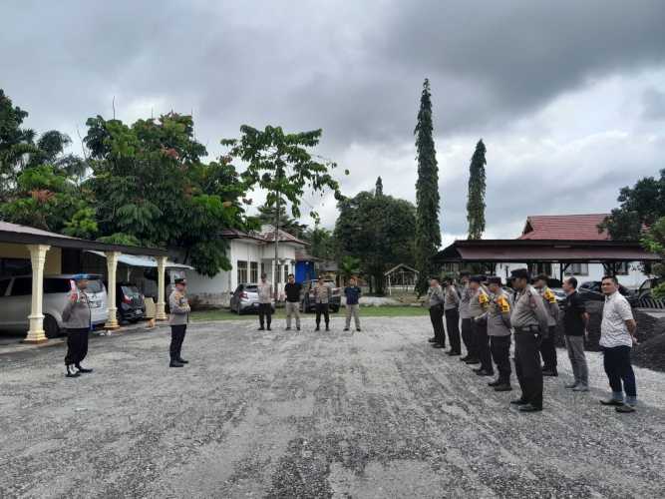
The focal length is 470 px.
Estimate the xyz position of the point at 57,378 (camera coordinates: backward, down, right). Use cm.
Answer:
(-765, 209, -445)

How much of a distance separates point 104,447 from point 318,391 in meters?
2.87

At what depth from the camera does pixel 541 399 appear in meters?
5.62

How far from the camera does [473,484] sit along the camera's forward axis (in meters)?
3.61

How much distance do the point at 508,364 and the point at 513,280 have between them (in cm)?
132

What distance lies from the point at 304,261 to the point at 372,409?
32.6 meters

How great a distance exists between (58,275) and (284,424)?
1060 centimetres

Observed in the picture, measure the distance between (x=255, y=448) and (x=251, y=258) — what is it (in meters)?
25.9

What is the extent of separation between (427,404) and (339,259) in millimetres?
37766

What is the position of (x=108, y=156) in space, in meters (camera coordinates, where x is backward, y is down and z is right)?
(-22.00, -4.34, -10.44)

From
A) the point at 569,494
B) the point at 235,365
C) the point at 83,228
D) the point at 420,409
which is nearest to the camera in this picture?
the point at 569,494

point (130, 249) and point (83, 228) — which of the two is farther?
point (83, 228)

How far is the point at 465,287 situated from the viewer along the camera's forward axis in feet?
31.0

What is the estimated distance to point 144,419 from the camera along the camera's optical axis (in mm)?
5297

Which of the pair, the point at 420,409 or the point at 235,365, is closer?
the point at 420,409

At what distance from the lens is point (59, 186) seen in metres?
22.2

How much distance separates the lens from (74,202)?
21.0 m

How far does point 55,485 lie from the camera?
362cm

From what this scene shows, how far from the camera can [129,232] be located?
20453 mm

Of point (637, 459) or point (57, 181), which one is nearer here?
point (637, 459)

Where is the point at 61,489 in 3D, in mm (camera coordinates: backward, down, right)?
(-3547, 1798, -2034)

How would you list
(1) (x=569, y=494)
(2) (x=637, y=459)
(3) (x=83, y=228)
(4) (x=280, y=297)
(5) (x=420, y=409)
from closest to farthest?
(1) (x=569, y=494)
(2) (x=637, y=459)
(5) (x=420, y=409)
(3) (x=83, y=228)
(4) (x=280, y=297)

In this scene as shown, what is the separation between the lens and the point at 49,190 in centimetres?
2208
